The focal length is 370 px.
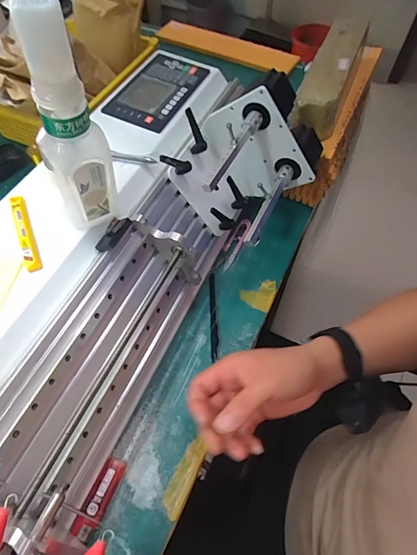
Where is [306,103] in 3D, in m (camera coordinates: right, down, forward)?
(0.136, -0.242, 0.511)

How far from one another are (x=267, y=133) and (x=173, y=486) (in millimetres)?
430

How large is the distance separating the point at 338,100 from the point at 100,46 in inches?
18.54

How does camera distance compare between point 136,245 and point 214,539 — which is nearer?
point 136,245

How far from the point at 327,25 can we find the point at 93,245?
214.4 cm

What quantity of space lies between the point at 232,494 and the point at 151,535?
17.4 cm

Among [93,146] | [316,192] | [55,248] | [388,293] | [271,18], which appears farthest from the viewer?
[388,293]

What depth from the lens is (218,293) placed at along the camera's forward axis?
0.527 m

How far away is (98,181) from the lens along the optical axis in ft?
1.188

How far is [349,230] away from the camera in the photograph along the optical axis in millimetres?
1907

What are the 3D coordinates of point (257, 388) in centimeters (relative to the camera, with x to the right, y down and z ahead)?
(4.6, 10.3, 34.0)

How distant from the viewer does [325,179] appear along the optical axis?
0.573 meters

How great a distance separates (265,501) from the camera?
1.695ft

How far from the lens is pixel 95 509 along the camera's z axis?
1.235 ft

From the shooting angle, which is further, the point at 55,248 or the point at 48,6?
the point at 55,248

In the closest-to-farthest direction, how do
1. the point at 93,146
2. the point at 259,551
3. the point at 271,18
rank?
the point at 93,146 → the point at 259,551 → the point at 271,18

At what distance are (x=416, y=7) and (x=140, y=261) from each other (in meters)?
2.540

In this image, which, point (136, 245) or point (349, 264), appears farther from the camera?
point (349, 264)

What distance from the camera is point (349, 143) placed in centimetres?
60.5

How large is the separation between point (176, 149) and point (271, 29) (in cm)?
202.1

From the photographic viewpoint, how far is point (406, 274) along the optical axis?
2.130 meters

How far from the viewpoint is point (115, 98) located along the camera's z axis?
20.67 inches

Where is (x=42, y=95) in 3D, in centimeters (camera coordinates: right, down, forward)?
(-13.2, -14.4, 29.0)
